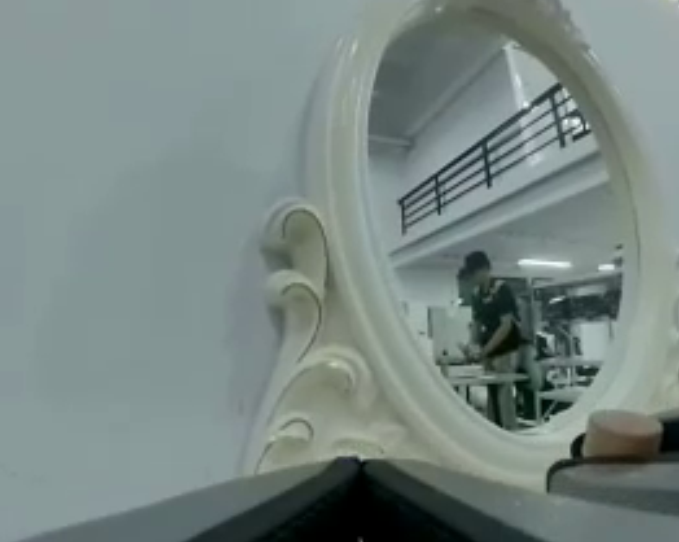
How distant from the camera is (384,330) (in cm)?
32.3

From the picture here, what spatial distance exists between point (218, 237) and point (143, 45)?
0.221m

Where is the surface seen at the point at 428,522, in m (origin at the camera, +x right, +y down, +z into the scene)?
(0.018, 0.053, 0.072)

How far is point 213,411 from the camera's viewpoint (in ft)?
1.042

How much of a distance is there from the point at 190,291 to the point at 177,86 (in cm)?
20.3

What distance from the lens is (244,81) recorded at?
373 mm

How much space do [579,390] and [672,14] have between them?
123.5 centimetres

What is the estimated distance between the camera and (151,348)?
313mm

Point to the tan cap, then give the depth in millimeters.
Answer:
[628,436], 116 millimeters

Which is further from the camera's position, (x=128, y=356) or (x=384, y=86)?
(x=384, y=86)

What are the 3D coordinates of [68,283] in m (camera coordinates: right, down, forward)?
(-0.231, 0.011, 0.300)

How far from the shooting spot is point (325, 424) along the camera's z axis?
310 millimetres

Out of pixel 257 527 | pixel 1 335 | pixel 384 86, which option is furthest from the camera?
pixel 384 86

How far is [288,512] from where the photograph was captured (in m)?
0.076

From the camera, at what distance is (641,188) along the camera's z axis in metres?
0.508

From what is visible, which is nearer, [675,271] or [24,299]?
[24,299]

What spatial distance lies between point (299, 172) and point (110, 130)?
0.184m

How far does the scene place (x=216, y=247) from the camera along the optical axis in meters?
0.342
